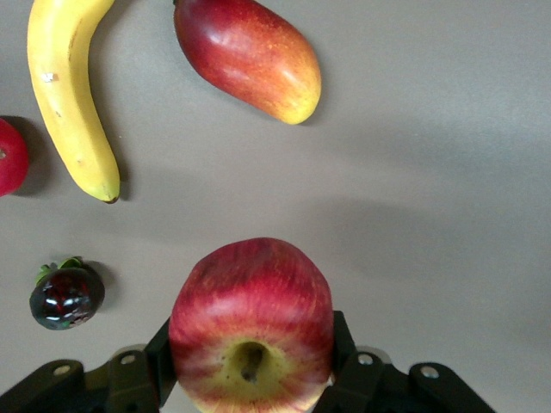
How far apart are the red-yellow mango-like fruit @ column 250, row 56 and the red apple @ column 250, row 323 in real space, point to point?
Around 17.5 cm.
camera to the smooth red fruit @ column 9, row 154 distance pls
Around 27.0 cm.
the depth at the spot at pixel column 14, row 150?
Around 27.4 cm.
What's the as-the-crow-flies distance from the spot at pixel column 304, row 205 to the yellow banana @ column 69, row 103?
Around 20.8 cm.
